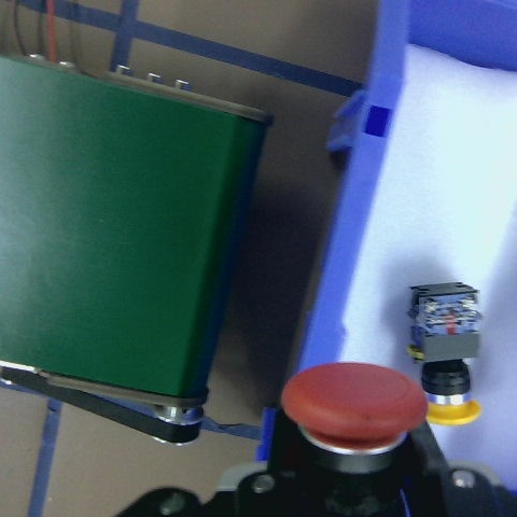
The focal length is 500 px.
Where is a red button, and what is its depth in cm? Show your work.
Location: (350, 404)
Opposite edges: (282, 406), (425, 406)
Size in the image = 425 - 282 = 143 px
Physical size ≈ 4.1 cm
Depth = focal length · physical size / size in the image = 500 · 4.1 / 143 = 14.3 cm
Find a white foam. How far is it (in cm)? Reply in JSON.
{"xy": [508, 180], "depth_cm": 30.0}
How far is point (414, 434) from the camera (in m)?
0.14
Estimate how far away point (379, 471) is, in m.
0.13
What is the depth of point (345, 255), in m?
0.19
